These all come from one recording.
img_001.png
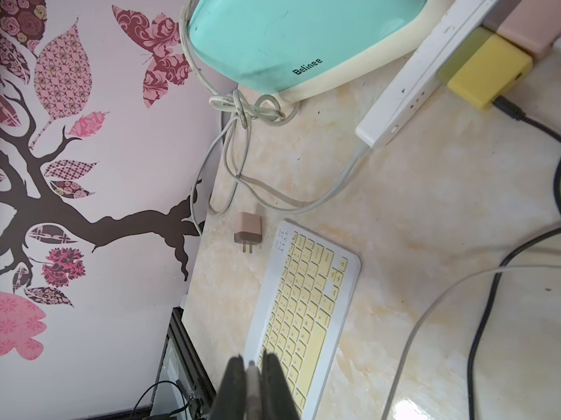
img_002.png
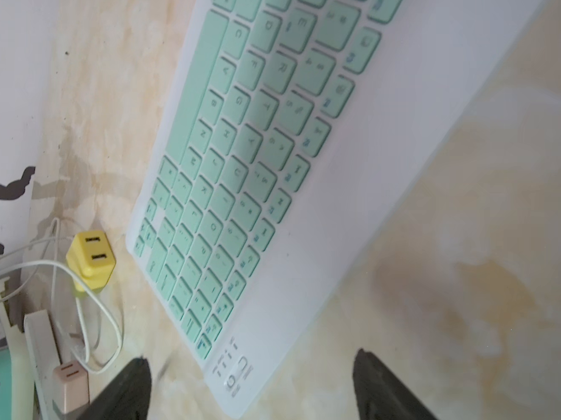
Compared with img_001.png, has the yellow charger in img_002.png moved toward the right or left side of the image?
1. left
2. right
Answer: 1
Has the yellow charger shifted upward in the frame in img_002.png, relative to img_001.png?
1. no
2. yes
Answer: 1
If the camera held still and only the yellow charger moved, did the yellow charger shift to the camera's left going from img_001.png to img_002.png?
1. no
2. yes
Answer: 2
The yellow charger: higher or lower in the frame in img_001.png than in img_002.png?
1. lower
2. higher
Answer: 2
